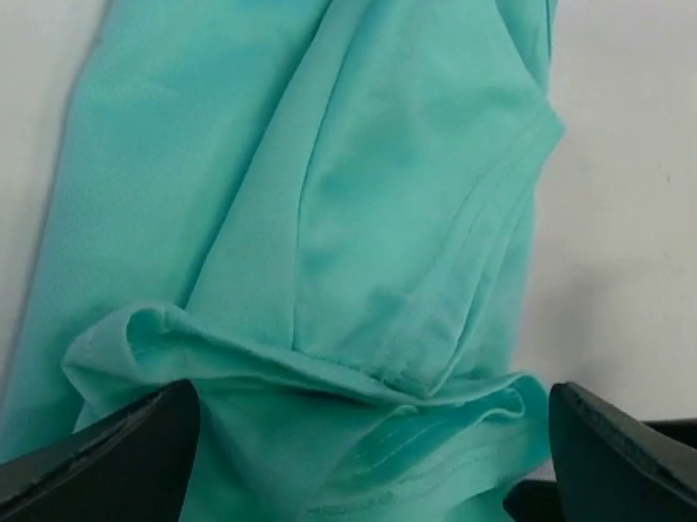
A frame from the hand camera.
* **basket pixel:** Basket not visible.
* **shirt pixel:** (367, 210)
